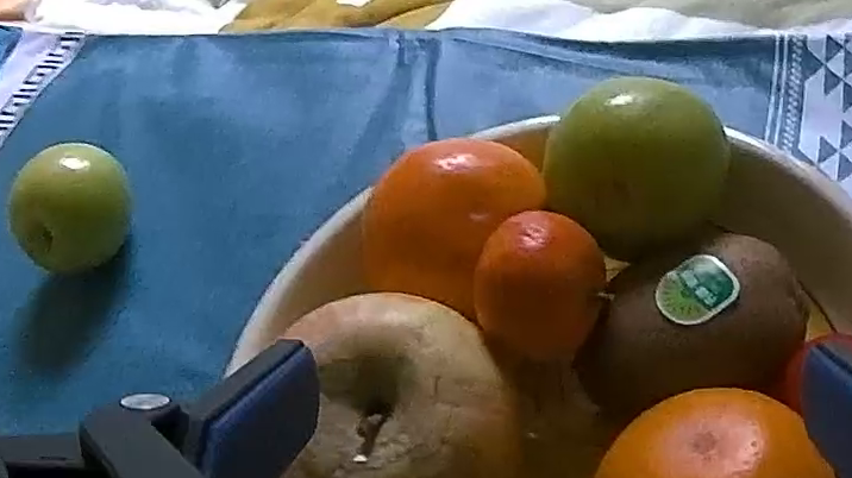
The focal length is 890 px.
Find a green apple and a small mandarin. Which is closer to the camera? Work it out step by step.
Green apple: pixel (638, 163), depth ≈ 24.2 cm
Small mandarin: pixel (539, 282), depth ≈ 21.9 cm
Comparison: 21.9 < 24.2
Answer: small mandarin
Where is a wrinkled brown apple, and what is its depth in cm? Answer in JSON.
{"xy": [400, 436], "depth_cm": 19.4}
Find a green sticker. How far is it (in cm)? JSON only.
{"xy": [696, 289], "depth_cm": 22.7}
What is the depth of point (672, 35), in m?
0.671
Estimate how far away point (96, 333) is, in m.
0.315
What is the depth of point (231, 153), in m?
0.372
